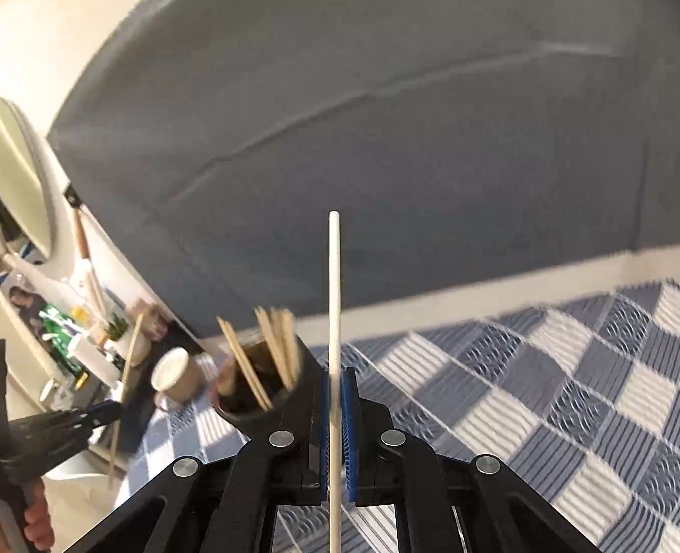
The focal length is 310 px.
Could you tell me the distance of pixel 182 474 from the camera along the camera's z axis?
0.05 metres

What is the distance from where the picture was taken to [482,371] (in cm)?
34.1

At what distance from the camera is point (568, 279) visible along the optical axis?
372mm

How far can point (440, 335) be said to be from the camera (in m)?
0.41

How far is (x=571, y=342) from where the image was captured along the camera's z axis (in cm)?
29.8

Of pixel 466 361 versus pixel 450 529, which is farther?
pixel 466 361

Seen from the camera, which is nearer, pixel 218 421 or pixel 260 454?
pixel 260 454

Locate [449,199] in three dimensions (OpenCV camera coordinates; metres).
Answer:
(0.139, -0.099, 0.366)

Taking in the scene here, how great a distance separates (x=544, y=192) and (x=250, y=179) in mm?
391

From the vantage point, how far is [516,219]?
0.36 metres

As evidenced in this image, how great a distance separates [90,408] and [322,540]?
0.28 m

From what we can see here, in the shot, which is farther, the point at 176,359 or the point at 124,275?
the point at 124,275

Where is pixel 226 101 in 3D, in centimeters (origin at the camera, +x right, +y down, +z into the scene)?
(-13.9, -22.5, 32.7)

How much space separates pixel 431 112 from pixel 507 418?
0.35 meters

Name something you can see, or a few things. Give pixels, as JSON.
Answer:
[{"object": "white chopstick", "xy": [336, 299]}]

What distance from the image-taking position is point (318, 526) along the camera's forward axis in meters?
0.26

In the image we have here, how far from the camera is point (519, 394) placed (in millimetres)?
291

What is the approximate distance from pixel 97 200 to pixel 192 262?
258 mm
